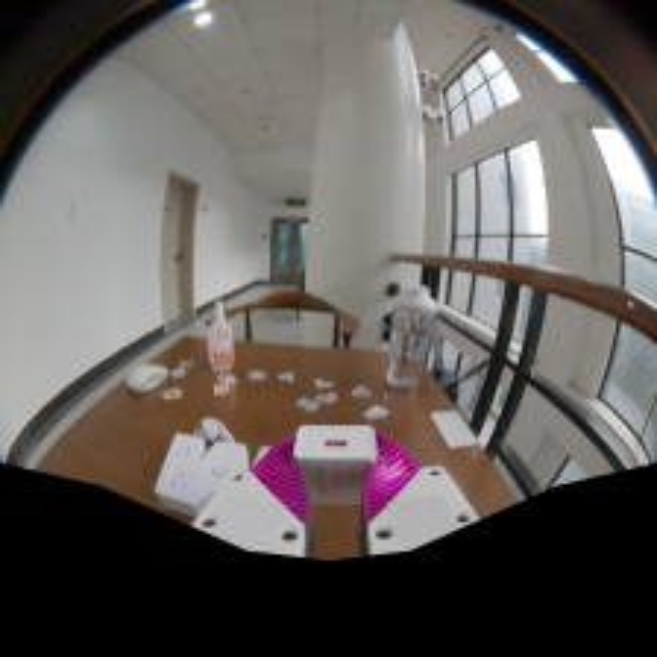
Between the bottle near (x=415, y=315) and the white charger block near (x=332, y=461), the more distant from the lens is the bottle.
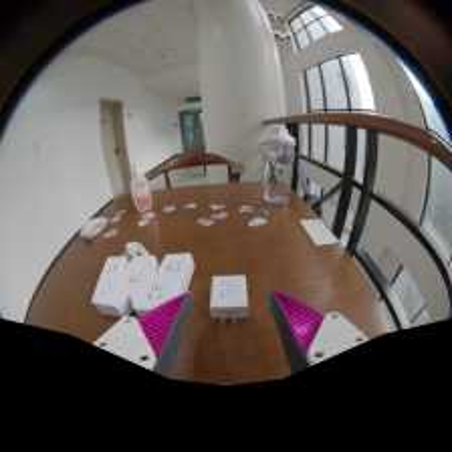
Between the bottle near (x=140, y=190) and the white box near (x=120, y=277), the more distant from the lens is the bottle.
